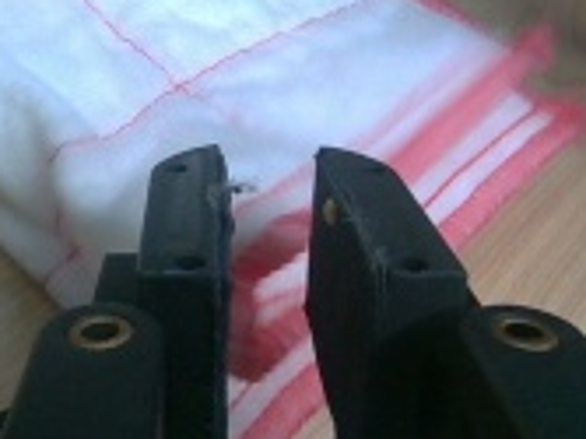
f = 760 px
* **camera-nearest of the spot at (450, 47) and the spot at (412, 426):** spot at (412, 426)
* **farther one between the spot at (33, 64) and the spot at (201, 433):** spot at (33, 64)
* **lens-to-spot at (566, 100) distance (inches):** 9.7
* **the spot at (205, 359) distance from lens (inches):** 3.0
